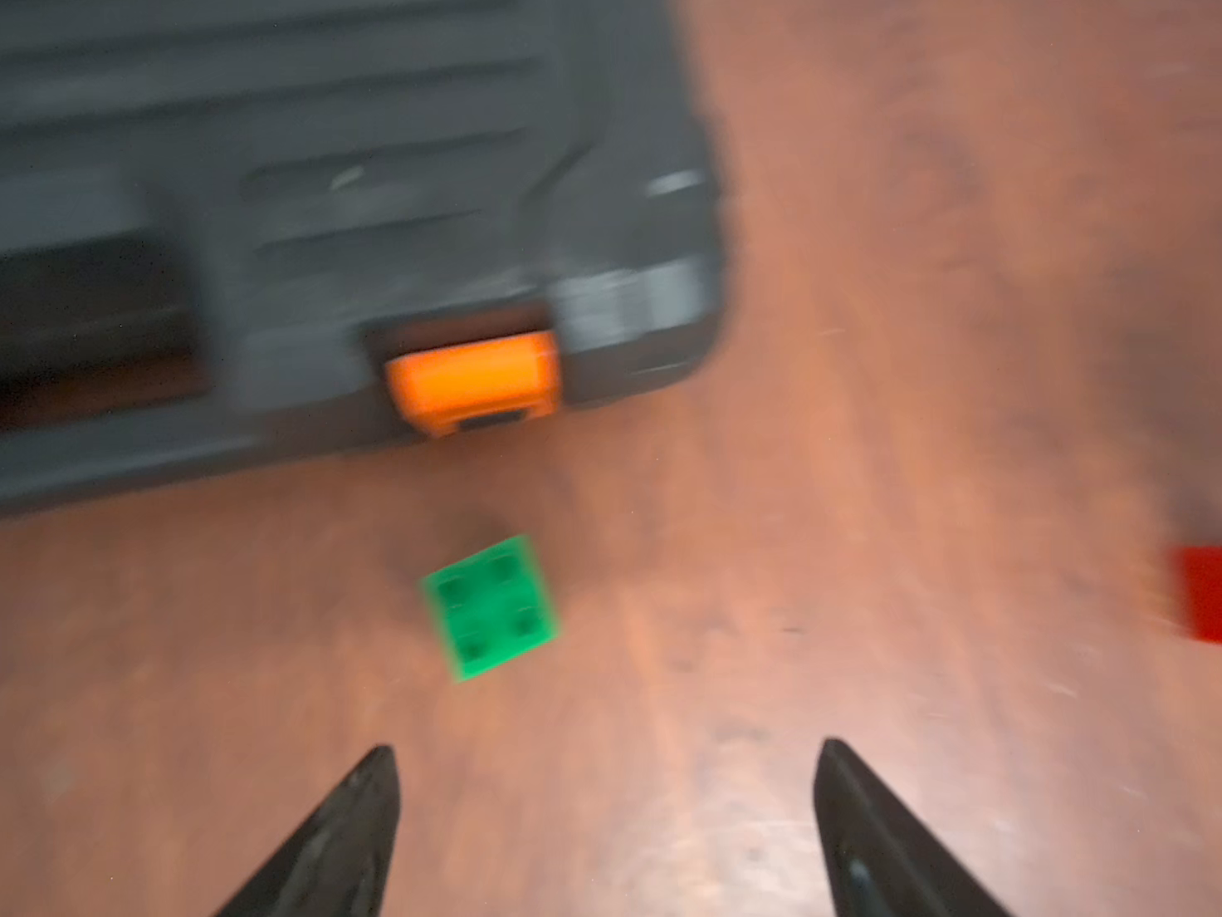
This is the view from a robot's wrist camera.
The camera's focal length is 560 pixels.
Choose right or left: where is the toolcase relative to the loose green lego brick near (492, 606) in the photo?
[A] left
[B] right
A
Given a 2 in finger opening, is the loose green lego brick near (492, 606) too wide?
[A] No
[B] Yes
A
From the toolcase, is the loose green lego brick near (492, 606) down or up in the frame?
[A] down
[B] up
A
